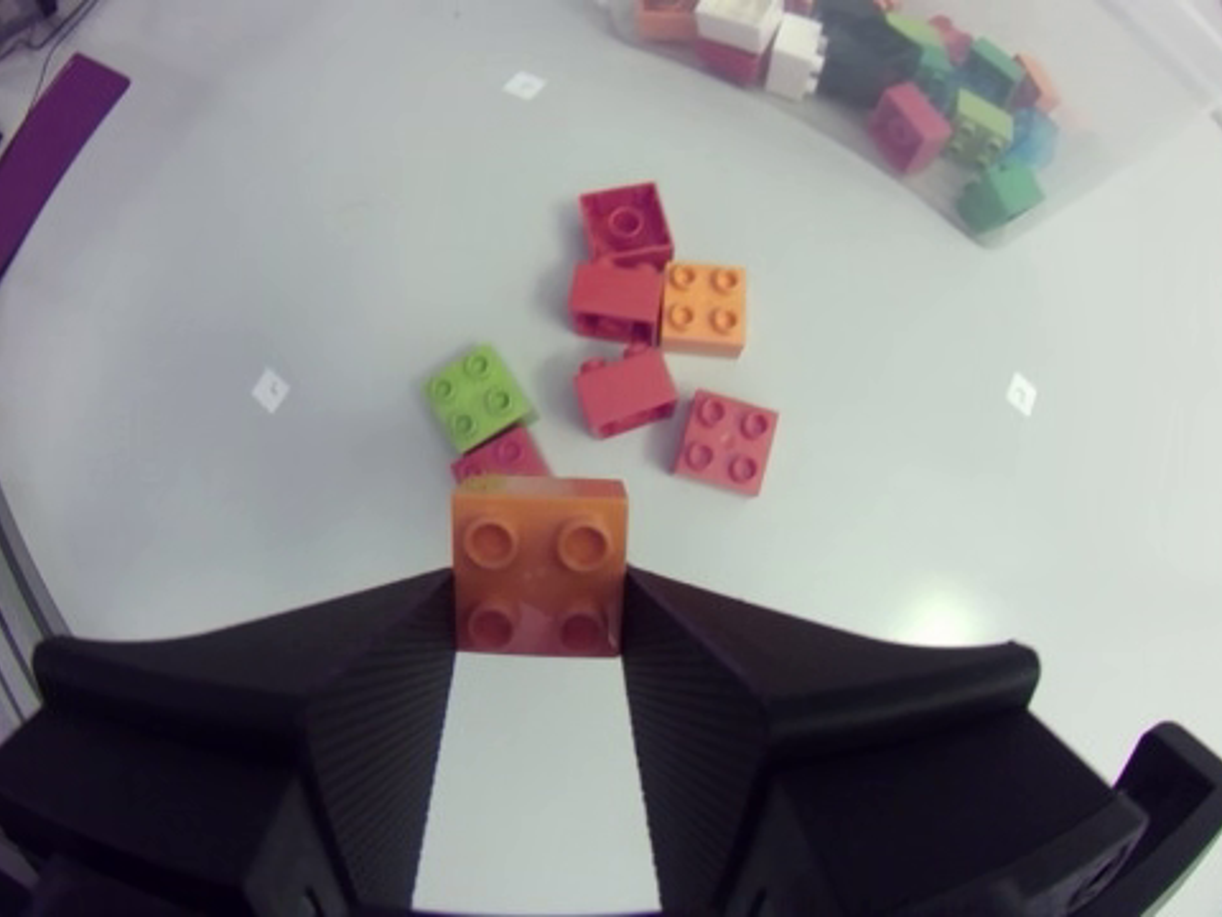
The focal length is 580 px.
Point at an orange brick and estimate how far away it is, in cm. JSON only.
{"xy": [535, 523], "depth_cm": 9.6}
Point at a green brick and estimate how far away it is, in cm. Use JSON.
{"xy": [474, 396], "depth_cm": 21.4}
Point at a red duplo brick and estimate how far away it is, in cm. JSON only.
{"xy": [627, 385], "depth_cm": 19.3}
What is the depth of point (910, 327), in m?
0.208
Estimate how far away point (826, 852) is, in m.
0.027
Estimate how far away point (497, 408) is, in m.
0.210
